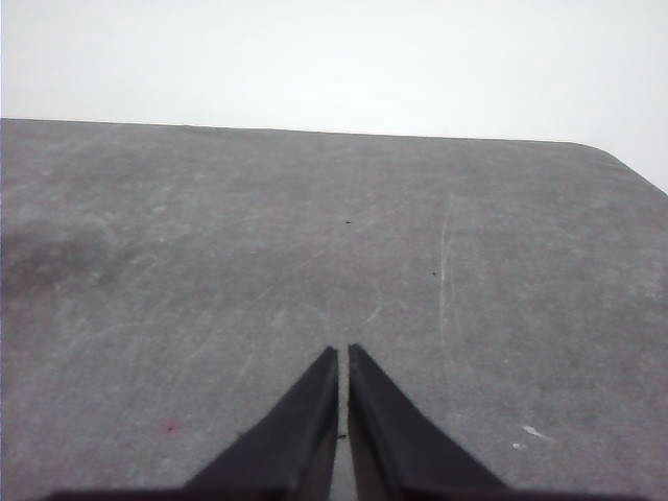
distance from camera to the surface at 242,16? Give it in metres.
0.626

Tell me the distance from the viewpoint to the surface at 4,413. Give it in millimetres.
251

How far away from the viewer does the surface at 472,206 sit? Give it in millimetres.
501

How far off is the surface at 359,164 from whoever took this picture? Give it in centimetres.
59.3

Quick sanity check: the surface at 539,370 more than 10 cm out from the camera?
Yep

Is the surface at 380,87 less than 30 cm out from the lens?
Nope

